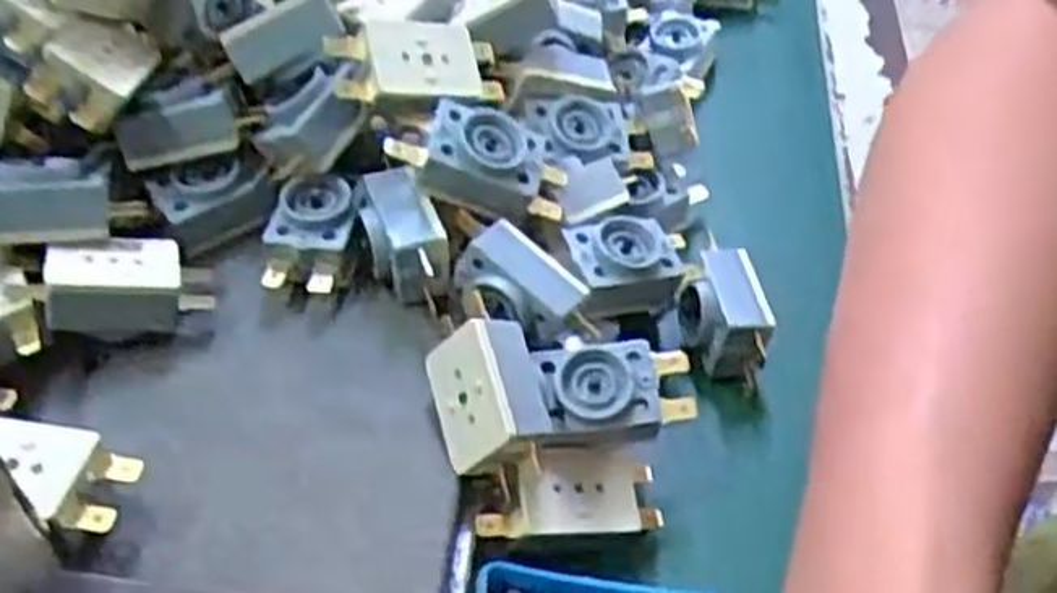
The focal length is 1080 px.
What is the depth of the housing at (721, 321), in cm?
37.4
